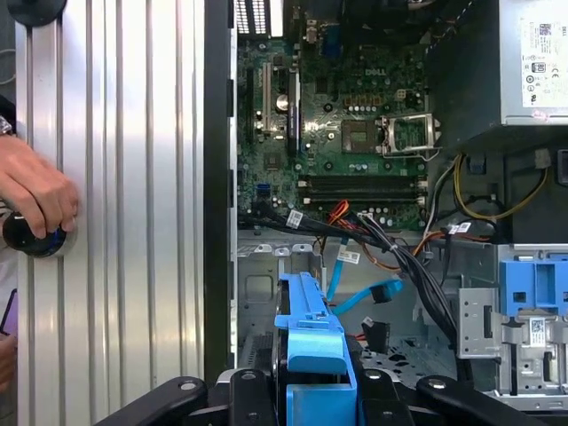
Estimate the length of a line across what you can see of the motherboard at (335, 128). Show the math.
Actual size ≈ 21.1 cm
Edges: (335, 204), (336, 25)
Apparent size = √((336 − 335)² + (204 − 25)²) = 179 px
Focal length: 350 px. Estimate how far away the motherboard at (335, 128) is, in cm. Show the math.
Depth = focal length × actual size ÷ apparent size = 350 × 21.1 ÷ 179 = 41.3 cm
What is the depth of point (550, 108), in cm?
30.9
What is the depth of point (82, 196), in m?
0.46
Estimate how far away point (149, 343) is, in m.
0.46
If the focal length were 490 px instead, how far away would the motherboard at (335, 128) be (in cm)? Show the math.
Depth = focal length × actual size ÷ apparent size = 490 × 21.1 ÷ 179 = 57.8 cm
